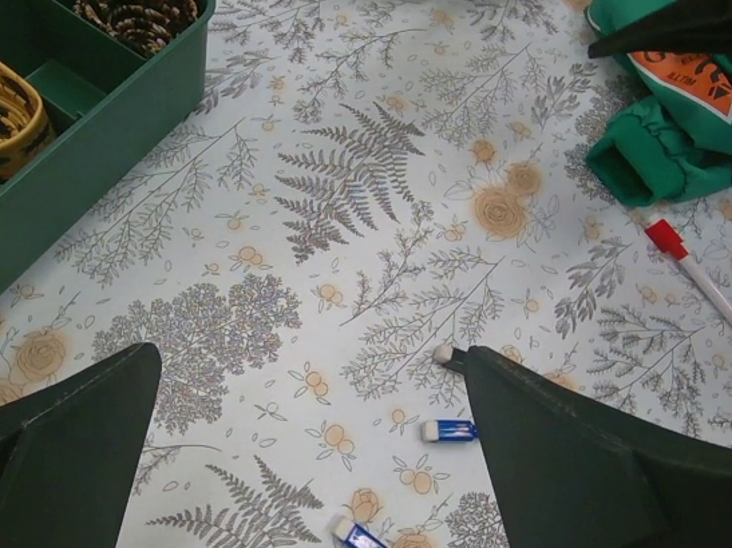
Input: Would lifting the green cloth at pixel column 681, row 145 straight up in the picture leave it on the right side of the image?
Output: yes
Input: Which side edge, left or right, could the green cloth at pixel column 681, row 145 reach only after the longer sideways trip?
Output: left
